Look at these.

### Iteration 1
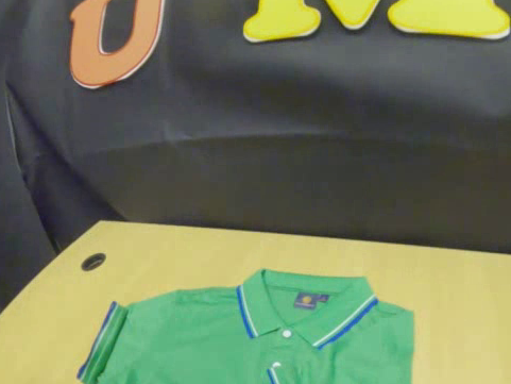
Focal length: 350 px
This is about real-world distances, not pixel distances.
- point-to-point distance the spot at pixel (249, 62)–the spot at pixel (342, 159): 0.214 metres.
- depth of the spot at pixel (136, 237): 0.662 metres.
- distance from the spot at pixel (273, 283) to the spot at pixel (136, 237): 0.347 metres.
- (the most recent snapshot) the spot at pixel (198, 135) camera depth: 0.563 metres.

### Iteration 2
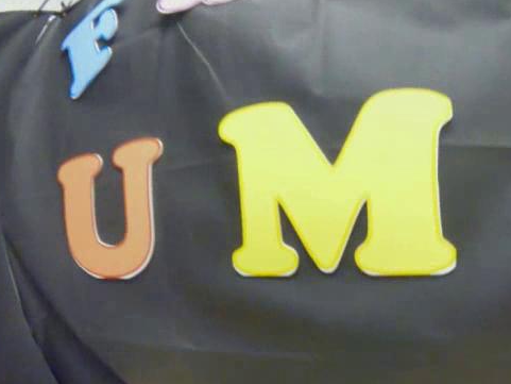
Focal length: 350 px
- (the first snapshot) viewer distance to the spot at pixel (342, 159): 0.477 metres.
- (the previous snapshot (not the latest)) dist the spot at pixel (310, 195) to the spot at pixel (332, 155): 0.085 metres.
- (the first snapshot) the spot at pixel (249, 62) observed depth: 0.476 metres.
